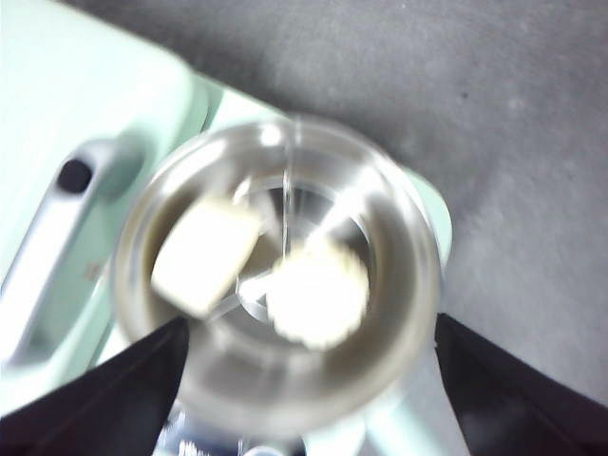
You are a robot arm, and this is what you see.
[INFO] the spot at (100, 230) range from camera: 0.25 m.
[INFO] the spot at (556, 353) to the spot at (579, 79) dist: 0.22 m.
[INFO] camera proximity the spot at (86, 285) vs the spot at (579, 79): The spot at (86, 285).
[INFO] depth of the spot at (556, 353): 0.34 m.
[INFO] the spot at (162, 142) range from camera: 0.25 m.
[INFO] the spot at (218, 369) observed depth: 0.22 m.
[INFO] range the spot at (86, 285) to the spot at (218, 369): 0.10 m.
